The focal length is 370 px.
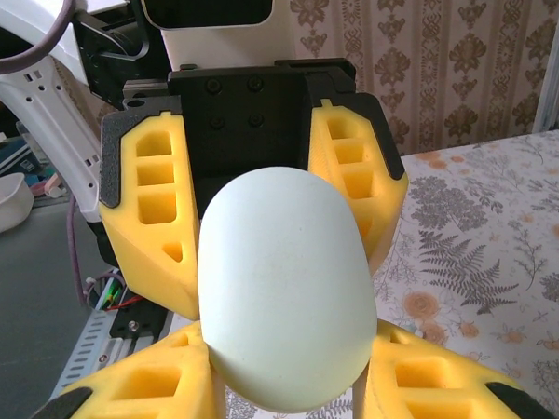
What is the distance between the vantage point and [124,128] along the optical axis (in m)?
0.12

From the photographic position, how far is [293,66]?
155 millimetres

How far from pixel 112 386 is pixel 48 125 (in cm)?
42.3

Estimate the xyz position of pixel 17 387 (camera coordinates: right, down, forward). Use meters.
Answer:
(-0.327, 0.222, 0.455)

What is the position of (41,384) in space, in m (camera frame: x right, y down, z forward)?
(-0.296, 0.217, 0.452)

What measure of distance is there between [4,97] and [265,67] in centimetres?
36.9

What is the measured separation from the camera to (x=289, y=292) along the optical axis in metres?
0.08

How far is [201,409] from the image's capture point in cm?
5.8

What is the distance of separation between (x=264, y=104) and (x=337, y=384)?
0.11 m

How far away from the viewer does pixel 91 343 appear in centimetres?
48.7

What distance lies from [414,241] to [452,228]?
0.06 m

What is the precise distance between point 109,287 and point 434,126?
27.03 inches

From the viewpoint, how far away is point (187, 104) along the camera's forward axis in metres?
0.15

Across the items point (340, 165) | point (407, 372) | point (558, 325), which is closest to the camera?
point (407, 372)

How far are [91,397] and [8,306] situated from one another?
667 mm

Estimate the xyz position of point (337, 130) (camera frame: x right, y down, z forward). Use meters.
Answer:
(0.021, -0.029, 0.133)

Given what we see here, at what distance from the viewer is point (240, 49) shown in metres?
0.15

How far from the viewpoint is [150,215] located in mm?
108

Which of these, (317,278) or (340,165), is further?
(340,165)

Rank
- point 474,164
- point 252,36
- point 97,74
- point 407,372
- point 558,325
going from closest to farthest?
point 407,372 → point 252,36 → point 97,74 → point 558,325 → point 474,164

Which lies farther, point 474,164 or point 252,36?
point 474,164

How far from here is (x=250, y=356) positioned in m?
0.07

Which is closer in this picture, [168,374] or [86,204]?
[168,374]
